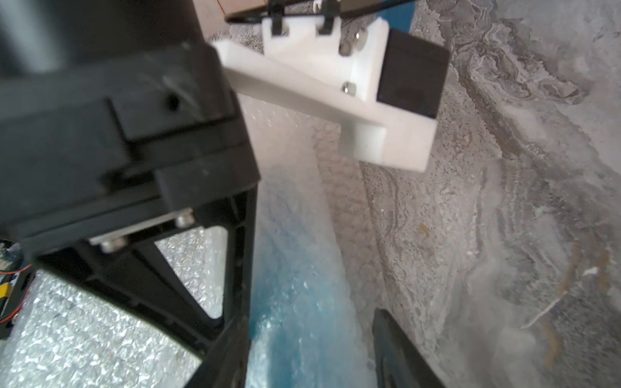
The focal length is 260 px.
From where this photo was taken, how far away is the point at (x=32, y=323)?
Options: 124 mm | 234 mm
234 mm

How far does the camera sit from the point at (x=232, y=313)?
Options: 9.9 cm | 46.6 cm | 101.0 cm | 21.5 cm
9.9 cm

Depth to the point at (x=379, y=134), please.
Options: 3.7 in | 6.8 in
3.7 in

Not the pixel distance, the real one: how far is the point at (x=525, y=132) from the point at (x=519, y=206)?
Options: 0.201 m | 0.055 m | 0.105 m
0.055 m

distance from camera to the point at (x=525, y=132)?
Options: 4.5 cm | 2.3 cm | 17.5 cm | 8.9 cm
17.5 cm

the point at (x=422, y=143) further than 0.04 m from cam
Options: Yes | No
Yes

